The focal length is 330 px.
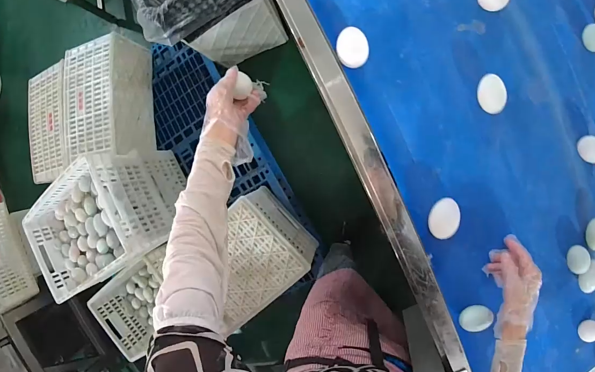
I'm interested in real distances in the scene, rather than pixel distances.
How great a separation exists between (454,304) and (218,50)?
44.13 inches

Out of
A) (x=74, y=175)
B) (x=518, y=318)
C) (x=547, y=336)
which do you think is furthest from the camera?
(x=74, y=175)

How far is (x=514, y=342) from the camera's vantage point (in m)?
0.365

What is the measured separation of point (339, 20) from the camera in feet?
1.507

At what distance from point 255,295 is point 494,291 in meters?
0.751

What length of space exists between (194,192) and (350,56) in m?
0.279

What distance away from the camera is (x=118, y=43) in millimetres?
999

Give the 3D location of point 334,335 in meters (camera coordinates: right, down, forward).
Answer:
(0.067, 0.290, 0.590)

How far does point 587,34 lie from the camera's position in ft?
1.245

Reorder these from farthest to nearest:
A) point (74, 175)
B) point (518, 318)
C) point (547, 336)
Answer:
point (74, 175) > point (547, 336) > point (518, 318)

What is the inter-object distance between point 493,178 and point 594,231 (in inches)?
9.92

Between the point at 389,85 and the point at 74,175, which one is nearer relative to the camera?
the point at 389,85

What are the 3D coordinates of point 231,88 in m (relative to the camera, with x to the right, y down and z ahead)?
(-0.109, -0.157, 0.513)

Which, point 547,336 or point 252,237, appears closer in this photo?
point 547,336

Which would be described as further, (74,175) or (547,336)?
(74,175)

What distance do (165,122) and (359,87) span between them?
105.0 cm

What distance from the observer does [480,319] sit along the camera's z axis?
0.452m

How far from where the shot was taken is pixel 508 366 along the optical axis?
0.356 meters

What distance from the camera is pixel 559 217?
0.443m

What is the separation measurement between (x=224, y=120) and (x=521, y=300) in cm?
51.5

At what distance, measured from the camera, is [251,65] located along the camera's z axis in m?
1.429

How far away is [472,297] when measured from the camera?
475 millimetres

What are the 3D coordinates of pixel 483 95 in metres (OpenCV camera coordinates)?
(0.277, -0.134, 0.424)
